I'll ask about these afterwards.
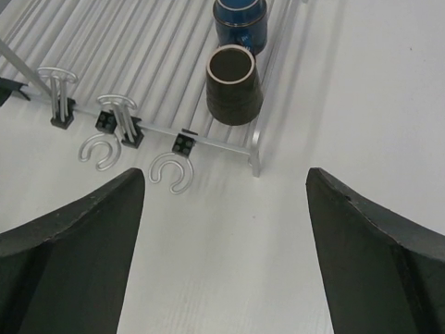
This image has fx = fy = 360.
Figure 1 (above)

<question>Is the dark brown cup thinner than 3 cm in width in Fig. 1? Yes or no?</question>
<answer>no</answer>
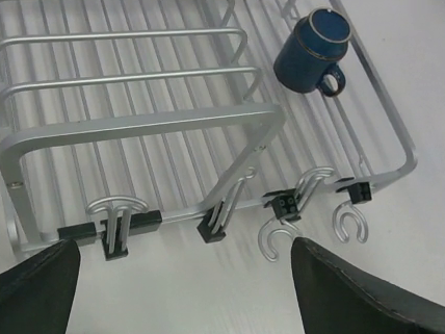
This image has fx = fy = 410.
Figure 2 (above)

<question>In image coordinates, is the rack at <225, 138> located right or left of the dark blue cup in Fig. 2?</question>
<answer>left</answer>
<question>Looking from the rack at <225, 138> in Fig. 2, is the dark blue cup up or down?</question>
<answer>up</answer>
